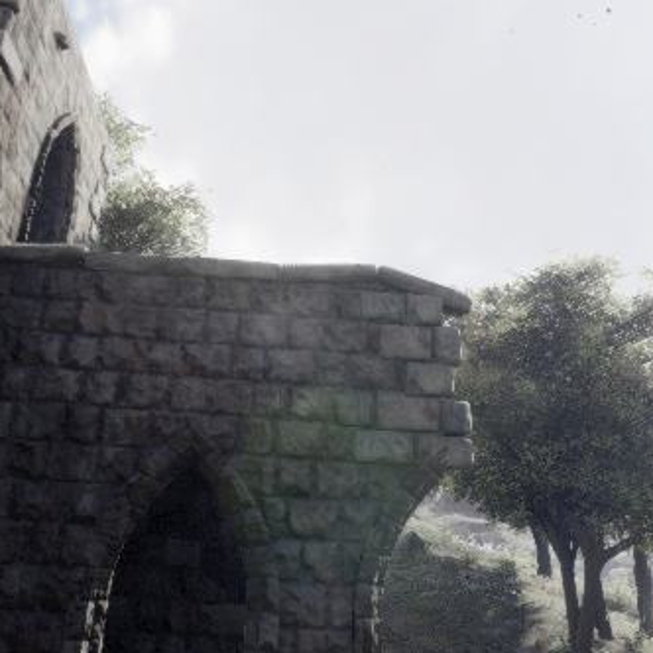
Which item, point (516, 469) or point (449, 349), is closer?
point (449, 349)

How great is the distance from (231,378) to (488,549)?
8529cm

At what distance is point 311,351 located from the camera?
774 cm

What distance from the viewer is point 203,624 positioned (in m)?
9.38

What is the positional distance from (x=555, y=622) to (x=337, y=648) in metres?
16.5

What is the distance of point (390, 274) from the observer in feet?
26.6

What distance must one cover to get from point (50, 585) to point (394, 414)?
13.5 ft

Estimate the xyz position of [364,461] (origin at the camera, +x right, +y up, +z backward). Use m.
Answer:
(0.39, -1.47, -7.43)

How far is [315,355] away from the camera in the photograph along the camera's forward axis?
773 centimetres

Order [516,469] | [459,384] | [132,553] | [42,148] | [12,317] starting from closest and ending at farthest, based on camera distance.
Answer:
1. [12,317]
2. [42,148]
3. [132,553]
4. [459,384]
5. [516,469]

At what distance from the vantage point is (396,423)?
7.59 meters

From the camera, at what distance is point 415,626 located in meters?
20.5

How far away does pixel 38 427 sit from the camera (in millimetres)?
7040

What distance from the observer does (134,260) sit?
25.3 feet

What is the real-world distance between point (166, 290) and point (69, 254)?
1309 mm

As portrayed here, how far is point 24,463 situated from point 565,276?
1452cm

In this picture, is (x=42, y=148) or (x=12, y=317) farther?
(x=42, y=148)

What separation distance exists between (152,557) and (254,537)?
327 centimetres

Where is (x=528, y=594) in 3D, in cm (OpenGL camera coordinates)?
(721, -961, -2544)

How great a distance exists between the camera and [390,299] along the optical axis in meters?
8.04

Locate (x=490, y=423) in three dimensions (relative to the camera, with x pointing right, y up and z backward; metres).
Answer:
(3.90, -2.24, -16.21)

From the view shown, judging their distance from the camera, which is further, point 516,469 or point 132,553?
point 516,469

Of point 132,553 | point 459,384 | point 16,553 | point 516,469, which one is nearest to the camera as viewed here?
point 16,553
